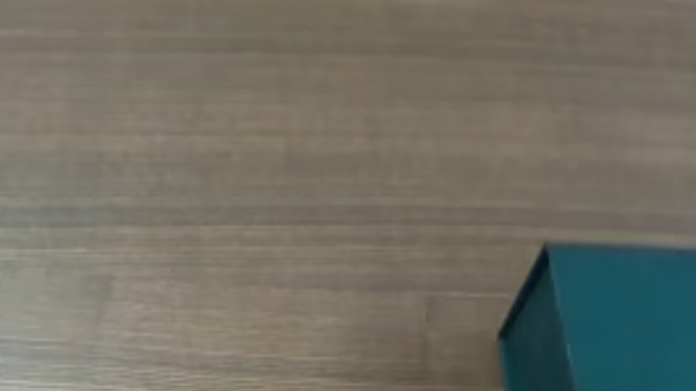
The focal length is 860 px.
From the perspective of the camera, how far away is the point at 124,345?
41.1cm

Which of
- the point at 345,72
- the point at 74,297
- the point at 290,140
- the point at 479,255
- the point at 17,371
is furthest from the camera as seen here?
the point at 345,72

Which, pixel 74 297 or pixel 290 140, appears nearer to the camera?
pixel 74 297

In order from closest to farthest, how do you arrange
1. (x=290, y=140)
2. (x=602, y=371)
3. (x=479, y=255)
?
1. (x=602, y=371)
2. (x=479, y=255)
3. (x=290, y=140)

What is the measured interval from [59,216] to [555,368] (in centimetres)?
27.0

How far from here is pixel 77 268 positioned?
43.6 cm

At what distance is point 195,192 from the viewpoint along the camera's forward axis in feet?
1.565

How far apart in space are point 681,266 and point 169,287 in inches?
9.50

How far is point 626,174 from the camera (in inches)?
20.47

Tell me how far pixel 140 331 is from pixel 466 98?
254mm

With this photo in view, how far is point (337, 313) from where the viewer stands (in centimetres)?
43.7

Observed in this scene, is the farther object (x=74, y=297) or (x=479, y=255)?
(x=479, y=255)

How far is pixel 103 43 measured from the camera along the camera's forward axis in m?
0.547

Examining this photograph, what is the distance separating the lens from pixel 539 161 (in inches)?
20.43

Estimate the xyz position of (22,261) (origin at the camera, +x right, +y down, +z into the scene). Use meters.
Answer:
(-0.172, 0.035, 0.435)

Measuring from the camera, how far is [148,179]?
0.479 metres

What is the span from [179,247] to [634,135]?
11.20 inches

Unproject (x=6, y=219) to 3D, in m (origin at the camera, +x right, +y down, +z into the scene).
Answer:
(-0.187, 0.013, 0.451)

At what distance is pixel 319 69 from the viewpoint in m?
0.550

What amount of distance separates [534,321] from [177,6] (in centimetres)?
32.9

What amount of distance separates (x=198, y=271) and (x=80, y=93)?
15.4cm

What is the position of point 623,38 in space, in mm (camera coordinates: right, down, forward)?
(182, -104, 599)

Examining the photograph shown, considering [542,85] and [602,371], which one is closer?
[602,371]
